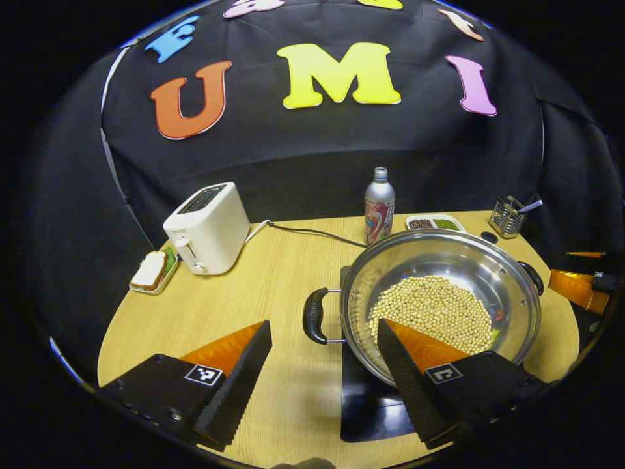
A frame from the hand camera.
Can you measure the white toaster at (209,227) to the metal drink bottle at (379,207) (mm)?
356 mm.
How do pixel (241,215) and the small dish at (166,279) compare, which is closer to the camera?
The small dish at (166,279).
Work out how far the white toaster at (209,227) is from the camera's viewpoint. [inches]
15 in.
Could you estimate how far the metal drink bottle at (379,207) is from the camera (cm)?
43 cm.
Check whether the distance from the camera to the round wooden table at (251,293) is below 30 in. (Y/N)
Y.
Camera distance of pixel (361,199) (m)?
0.64 m.
